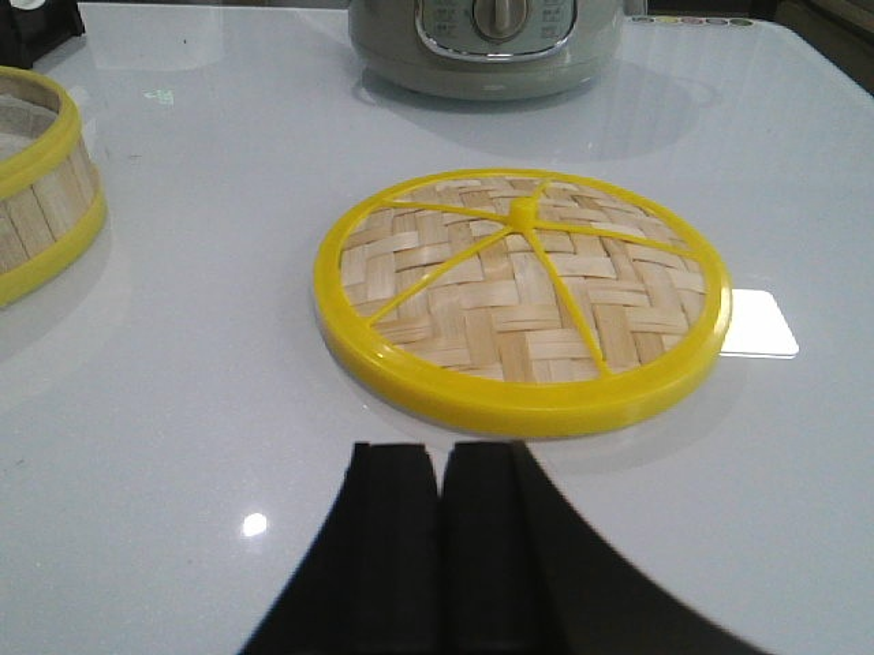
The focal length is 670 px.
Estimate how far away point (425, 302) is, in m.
0.33
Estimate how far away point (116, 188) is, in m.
0.46
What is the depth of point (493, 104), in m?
0.59
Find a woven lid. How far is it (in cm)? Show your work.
Pixel: (526, 303)
Edge pixels: (318, 302), (728, 302)
Span in the image = 728 - 318 = 410 px
Real span: about 20.6 cm
Depth = focal length * real span / span in the image = 670 * 20.6 / 410 = 33.7 cm
